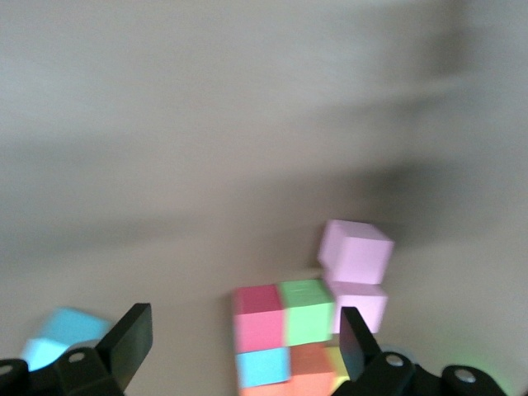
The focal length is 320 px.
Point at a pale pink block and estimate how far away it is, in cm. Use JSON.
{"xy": [367, 297], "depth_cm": 39.9}
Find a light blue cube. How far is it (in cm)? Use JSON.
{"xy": [68, 327], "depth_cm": 39.2}
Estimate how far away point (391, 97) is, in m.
0.394
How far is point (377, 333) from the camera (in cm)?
51.0
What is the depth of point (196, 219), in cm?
40.6
